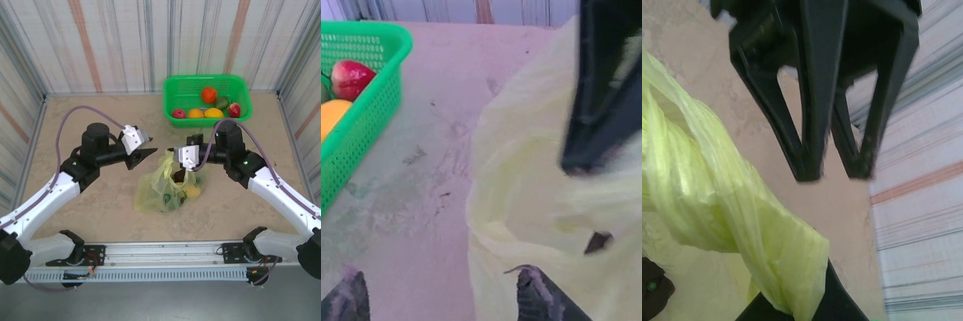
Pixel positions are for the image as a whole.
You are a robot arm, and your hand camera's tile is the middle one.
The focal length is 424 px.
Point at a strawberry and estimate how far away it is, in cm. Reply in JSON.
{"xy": [350, 77], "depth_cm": 58.0}
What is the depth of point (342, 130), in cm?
42.6
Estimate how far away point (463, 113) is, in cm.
55.9
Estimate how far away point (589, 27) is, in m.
0.132
